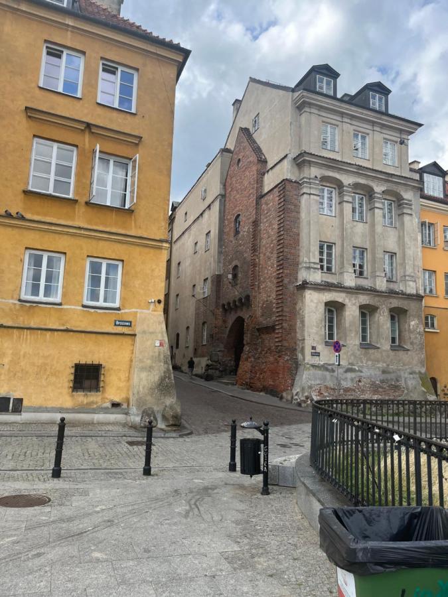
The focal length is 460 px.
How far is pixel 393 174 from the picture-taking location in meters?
25.2

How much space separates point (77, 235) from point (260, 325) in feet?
43.5

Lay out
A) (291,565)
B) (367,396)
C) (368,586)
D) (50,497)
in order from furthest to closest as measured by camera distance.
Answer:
(367,396), (50,497), (291,565), (368,586)

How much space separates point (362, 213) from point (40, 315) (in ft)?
59.9

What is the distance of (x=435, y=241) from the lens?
29406 millimetres

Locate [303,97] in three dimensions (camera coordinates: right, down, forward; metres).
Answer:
(4.10, -10.33, 23.56)

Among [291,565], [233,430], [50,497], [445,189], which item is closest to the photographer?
[291,565]

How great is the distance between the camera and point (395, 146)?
85.6 ft

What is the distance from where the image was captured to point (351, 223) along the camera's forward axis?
79.0 ft

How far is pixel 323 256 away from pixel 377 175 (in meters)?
5.67

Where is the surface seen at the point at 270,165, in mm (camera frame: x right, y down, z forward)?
(2625, -7519, 25875)

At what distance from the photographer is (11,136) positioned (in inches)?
532

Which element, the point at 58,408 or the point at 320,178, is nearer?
the point at 58,408

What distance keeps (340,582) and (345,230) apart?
22440 millimetres

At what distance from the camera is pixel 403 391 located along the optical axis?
2316 cm

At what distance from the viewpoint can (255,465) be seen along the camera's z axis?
25.1 ft

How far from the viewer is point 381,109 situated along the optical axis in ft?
87.9

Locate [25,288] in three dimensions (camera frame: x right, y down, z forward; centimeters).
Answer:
(-573, -30, 1321)

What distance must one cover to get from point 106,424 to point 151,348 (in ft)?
8.45

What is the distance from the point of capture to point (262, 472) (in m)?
7.63

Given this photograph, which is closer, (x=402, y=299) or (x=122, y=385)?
(x=122, y=385)

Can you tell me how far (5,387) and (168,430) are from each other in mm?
4666

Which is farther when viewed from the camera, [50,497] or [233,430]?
[233,430]
